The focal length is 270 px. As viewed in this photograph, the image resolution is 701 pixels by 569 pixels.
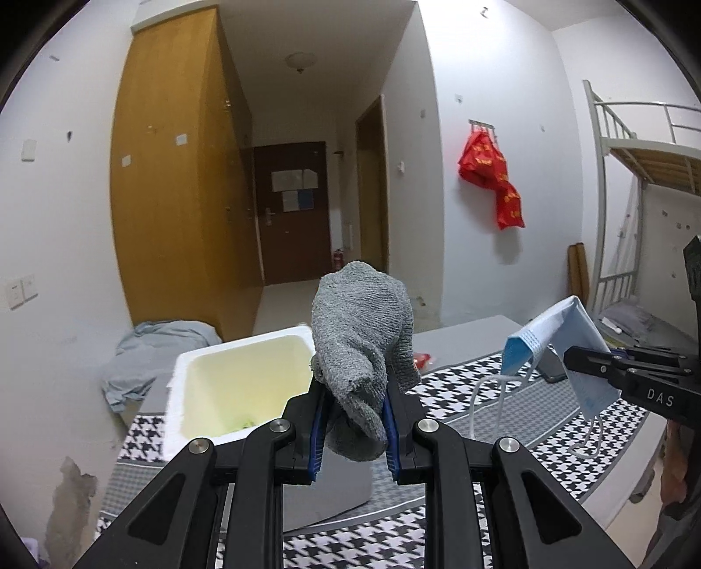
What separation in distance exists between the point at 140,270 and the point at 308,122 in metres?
3.217

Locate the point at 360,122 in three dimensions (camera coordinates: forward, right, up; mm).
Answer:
(2320, 79, 1873)

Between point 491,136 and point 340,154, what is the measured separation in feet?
7.852

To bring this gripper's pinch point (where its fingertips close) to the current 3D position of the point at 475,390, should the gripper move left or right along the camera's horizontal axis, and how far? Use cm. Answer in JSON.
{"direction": "right", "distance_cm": 19.3}

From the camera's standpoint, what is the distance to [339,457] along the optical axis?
0.631 ft

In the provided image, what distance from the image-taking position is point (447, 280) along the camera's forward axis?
4.859 ft

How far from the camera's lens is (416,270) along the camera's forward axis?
176.9cm

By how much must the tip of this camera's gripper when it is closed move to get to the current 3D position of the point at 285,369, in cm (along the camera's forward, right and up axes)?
(19.4, -8.4, -4.6)

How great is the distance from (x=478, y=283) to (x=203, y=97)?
76.72 inches

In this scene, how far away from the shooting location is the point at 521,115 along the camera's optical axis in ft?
4.007

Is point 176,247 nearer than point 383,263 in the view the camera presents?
Yes

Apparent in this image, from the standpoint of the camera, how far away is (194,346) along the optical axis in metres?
1.105

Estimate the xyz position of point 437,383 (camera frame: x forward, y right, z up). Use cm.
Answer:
(46.0, 15.4, -14.3)

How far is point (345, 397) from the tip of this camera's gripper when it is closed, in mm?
53

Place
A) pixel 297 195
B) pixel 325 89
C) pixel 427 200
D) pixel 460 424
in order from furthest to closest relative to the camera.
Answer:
pixel 297 195
pixel 325 89
pixel 427 200
pixel 460 424

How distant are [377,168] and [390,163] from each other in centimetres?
77.3

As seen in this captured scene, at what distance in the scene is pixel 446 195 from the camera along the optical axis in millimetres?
1308

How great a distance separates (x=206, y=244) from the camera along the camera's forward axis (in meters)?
1.252

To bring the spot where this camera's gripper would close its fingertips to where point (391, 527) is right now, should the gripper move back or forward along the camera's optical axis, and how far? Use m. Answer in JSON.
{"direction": "forward", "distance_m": 0.085}

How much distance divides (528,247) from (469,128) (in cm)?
90.6

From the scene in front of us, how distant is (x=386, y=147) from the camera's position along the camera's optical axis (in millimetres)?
1887

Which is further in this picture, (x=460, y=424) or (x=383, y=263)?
(x=383, y=263)

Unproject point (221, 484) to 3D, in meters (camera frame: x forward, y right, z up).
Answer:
(0.058, -0.037, -0.051)

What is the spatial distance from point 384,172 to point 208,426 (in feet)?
7.444

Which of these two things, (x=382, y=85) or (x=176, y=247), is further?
(x=382, y=85)

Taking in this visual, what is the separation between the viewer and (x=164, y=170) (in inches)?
39.44

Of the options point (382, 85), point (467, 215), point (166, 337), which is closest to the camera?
point (166, 337)
